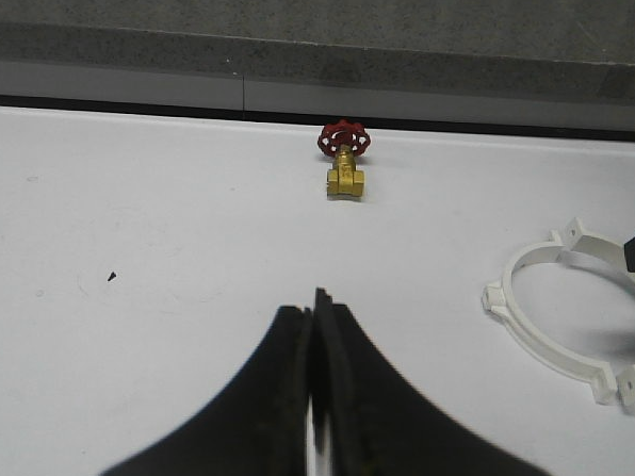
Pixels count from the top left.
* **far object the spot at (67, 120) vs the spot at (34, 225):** The spot at (67, 120).
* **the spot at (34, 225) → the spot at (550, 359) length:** 0.419 m.
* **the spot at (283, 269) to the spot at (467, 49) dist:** 0.291 m.
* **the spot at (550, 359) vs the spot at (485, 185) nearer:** The spot at (550, 359).
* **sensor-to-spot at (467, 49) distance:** 0.518 m.
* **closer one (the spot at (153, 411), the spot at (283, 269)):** The spot at (153, 411).
